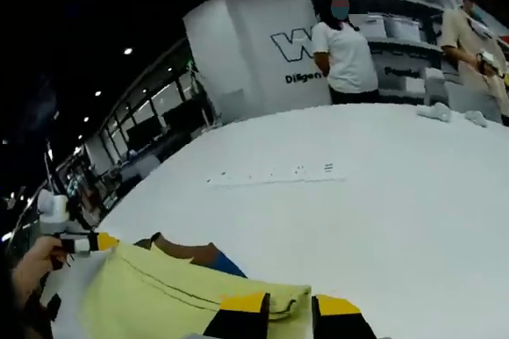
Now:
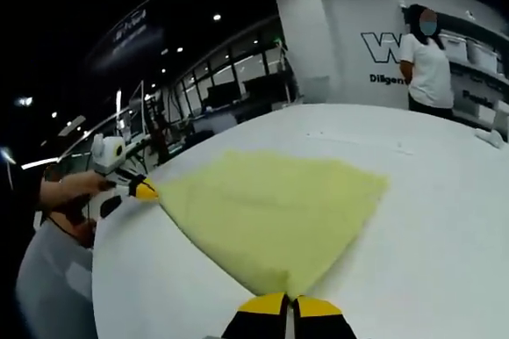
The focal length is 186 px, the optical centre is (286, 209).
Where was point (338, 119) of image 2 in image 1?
[248, 142]
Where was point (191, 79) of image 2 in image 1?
[114, 122]
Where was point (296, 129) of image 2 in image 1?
[198, 172]
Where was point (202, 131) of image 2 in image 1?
[129, 179]
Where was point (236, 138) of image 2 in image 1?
[141, 199]
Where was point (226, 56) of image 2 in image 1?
[144, 91]
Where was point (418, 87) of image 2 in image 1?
[338, 76]
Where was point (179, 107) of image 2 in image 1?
[108, 154]
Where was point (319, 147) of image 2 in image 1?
[219, 201]
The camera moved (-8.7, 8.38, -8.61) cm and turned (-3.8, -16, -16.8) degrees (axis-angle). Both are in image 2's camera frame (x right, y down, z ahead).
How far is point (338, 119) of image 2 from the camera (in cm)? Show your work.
Same point in image 1: (248, 142)
Lens distortion: too large to triangulate
Depth ≈ 56.8 cm
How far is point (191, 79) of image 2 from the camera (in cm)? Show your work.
Same point in image 1: (114, 122)
Lens distortion: too large to triangulate
Depth ≈ 403.3 cm
